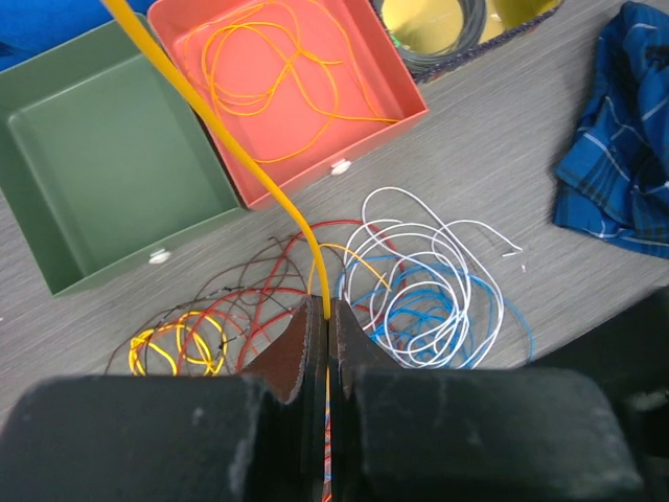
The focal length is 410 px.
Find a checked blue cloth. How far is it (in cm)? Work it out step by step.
Position in the image: (622, 157)
Edges: (610, 20), (610, 243)
Size in pixels = 243 - 20 = 223 px
Actual size ≈ 23.1 cm
Distance from the camera = focal length * actual size / size in pixels = 410 * 23.1 / 223 = 42.5 cm
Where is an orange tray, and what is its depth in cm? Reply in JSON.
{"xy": [392, 84], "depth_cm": 40.6}
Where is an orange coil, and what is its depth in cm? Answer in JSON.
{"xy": [282, 78], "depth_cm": 41.8}
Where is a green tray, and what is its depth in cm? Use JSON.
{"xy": [105, 157], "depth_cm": 41.2}
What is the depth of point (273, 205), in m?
0.422
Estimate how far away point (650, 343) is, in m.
0.432
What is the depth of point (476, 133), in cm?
43.1
